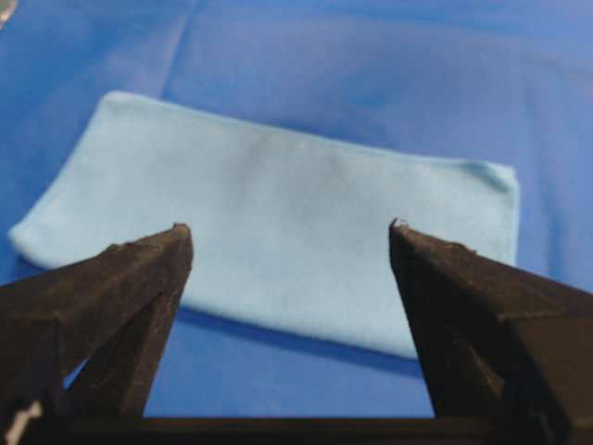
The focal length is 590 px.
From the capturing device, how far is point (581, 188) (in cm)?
38.0

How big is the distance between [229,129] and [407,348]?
191 mm

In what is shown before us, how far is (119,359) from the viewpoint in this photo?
131mm

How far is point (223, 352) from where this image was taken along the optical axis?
31.9cm

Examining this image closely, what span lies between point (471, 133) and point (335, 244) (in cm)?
13.0

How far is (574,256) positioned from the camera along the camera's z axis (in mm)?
355

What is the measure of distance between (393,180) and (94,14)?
27.5cm

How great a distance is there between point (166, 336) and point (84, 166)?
27.5cm

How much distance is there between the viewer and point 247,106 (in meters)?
0.42

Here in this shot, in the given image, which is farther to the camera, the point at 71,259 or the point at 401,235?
the point at 71,259

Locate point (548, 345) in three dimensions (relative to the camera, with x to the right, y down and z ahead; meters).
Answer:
(0.040, 0.019, 0.089)

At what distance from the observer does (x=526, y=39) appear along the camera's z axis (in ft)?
1.47

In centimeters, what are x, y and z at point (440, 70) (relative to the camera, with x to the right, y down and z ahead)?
(11.3, -10.8, 42.9)

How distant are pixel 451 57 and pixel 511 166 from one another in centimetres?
10.1

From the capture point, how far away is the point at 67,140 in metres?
0.40

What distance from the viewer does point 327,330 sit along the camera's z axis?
319mm

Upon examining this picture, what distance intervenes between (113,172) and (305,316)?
0.16 meters

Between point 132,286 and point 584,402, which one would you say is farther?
point 132,286

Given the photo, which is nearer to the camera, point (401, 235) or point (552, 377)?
point (552, 377)

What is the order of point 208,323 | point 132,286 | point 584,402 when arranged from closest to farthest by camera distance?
point 584,402
point 132,286
point 208,323

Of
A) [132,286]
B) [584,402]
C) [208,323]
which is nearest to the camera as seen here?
[584,402]

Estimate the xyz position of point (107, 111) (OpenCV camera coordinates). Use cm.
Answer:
(-12.6, -7.6, 41.6)

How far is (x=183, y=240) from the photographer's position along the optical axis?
6.08 inches
